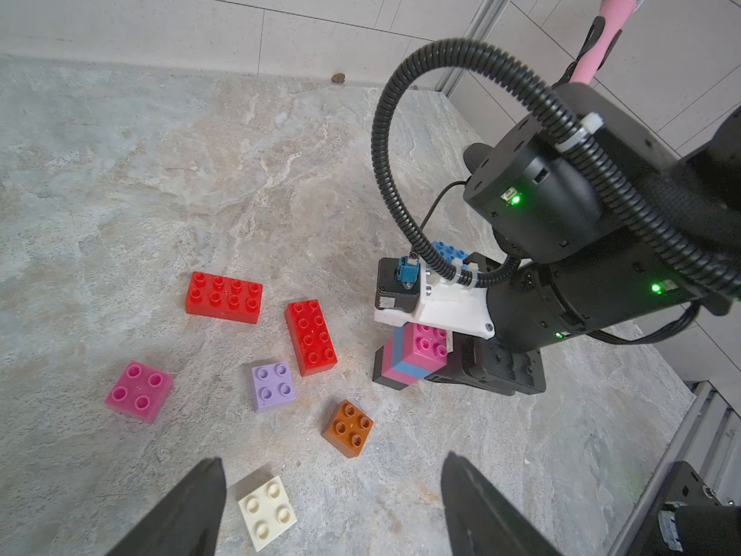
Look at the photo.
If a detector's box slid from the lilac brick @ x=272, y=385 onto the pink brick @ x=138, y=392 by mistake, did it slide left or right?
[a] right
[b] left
[b]

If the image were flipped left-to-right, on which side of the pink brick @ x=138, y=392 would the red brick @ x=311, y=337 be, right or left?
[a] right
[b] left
[b]

